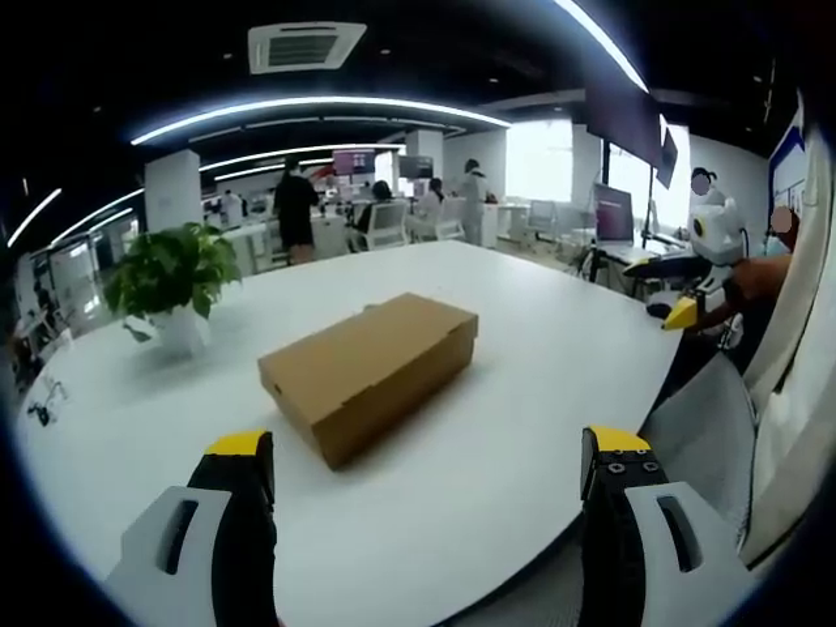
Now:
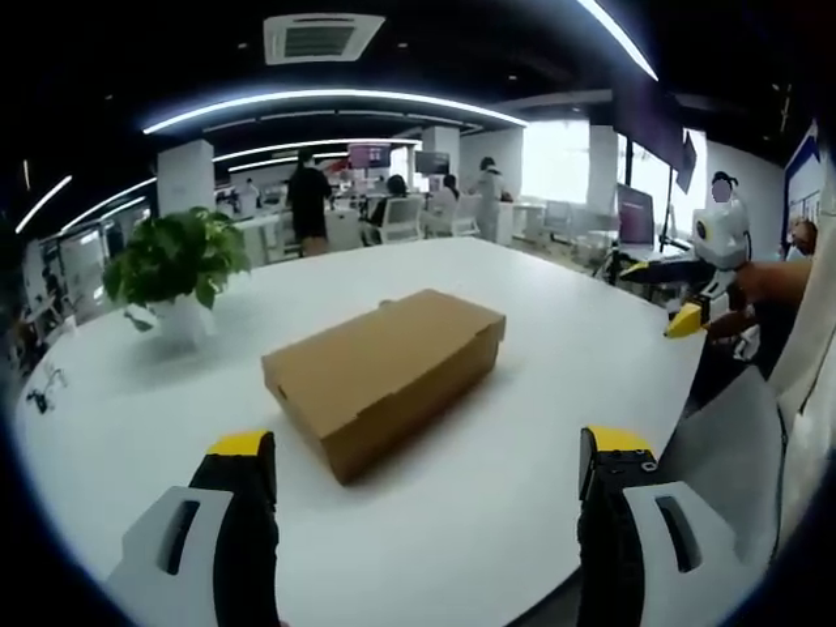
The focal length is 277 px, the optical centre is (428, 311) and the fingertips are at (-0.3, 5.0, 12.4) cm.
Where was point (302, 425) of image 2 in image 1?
[296, 419]
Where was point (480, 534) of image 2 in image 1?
[461, 513]
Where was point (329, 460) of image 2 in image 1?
[321, 448]
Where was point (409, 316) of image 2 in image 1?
[389, 318]
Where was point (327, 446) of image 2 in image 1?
[317, 434]
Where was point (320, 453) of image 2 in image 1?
[312, 442]
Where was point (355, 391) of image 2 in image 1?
[341, 384]
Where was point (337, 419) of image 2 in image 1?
[325, 408]
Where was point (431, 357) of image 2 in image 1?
[408, 353]
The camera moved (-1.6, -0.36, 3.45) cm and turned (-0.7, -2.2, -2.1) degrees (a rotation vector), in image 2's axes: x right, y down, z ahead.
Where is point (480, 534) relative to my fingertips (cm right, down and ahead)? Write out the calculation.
Match in image 1: (461, 513)
Lens distortion: too large to triangulate
Depth ~ 19.1 cm
Right of the camera ~ 4.8 cm
Down from the camera ~ 20.8 cm
Offset = (right, down, depth) - fingertips = (4.8, 20.8, 19.1) - (-0.3, 5.0, 12.4) = (5.1, 15.8, 6.7) cm
If I closed now, would that point be between the fingertips? no
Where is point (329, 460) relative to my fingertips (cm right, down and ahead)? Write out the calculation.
Match in image 1: (321, 448)
Lens distortion: too large to triangulate
Depth ~ 21.3 cm
Right of the camera ~ -8.9 cm
Down from the camera ~ 13.5 cm
Offset = (right, down, depth) - fingertips = (-8.9, 13.5, 21.3) - (-0.3, 5.0, 12.4) = (-8.6, 8.5, 8.9) cm
If I closed now, would that point be between the fingertips? no
